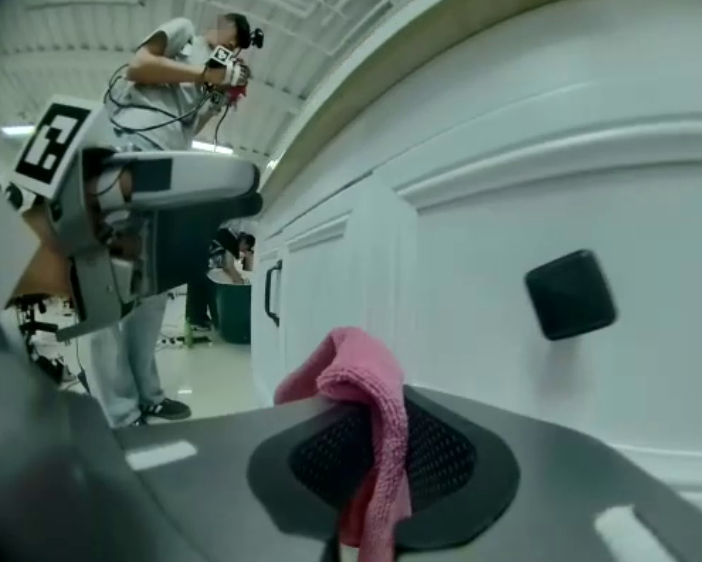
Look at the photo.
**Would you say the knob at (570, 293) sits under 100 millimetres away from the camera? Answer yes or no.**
yes

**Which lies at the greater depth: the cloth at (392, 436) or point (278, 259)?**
point (278, 259)

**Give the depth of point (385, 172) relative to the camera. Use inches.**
about 6.4 inches

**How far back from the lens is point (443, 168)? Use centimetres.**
about 11.6 centimetres

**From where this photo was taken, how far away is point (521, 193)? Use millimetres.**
about 81 millimetres

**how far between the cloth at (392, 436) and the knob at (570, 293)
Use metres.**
about 0.095 metres

